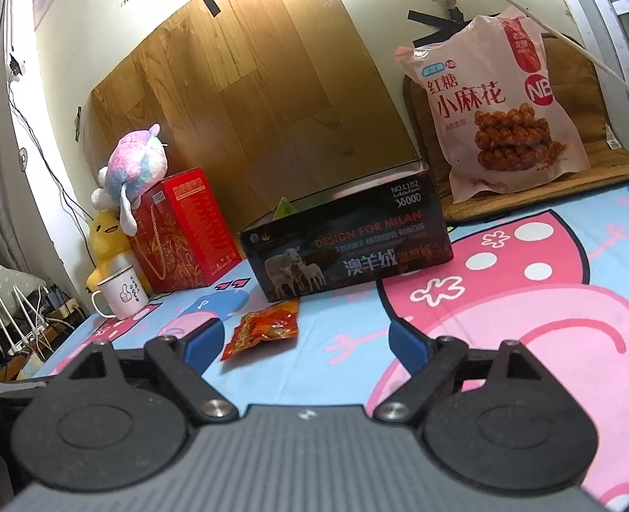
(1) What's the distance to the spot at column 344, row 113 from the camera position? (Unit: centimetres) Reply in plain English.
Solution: The estimated depth of the spot at column 344, row 113 from the camera is 42.6 centimetres.
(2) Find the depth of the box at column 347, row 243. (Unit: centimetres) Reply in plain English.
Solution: The box at column 347, row 243 has a depth from the camera of 27.3 centimetres.
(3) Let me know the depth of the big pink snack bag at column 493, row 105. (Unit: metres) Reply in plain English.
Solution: The estimated depth of the big pink snack bag at column 493, row 105 from the camera is 0.289 metres.
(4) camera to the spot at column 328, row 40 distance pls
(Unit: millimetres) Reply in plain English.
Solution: From where the picture was taken, the spot at column 328, row 40 is about 375 millimetres away.
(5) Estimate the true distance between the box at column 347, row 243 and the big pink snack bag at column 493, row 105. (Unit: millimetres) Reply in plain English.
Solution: Going straight from the box at column 347, row 243 to the big pink snack bag at column 493, row 105 covers 260 millimetres.
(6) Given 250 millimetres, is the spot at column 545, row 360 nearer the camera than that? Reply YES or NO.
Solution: YES.
